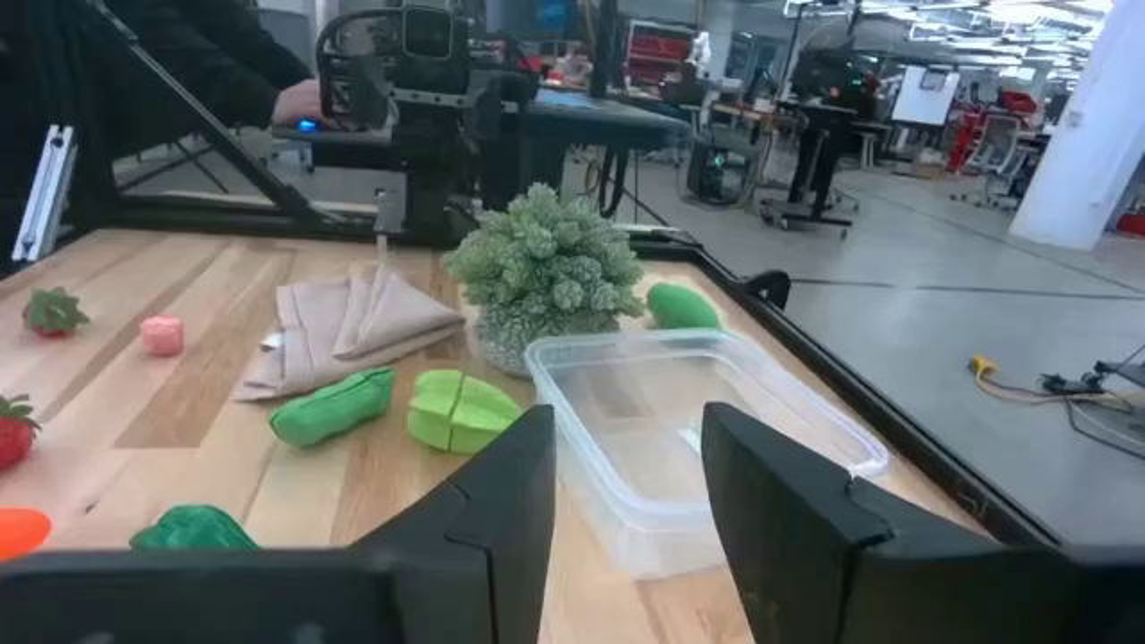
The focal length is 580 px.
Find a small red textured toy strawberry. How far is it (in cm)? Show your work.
Position in the image: (54, 315)
Endpoints: (56, 288), (56, 337)
Size in the image = 337 - 288 = 49 px
True size ≈ 3.6 cm
Depth = focal length × true size / size in the image = 580 × 3.6 / 49 = 42.6 cm
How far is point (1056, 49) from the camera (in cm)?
475.2
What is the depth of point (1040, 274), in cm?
435.3
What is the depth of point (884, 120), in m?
4.708
